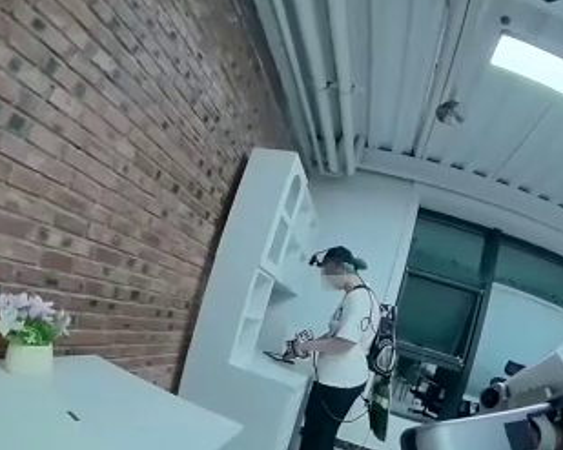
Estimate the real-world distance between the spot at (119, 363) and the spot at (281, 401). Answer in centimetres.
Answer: 72.7 cm.
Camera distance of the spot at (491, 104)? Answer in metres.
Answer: 1.758 m.
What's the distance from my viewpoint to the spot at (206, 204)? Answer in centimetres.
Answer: 141.5 cm.
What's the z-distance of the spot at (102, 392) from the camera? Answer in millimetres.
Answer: 544 mm.
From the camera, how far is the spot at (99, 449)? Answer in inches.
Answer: 10.5 in.
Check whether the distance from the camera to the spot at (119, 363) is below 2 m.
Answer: Yes.
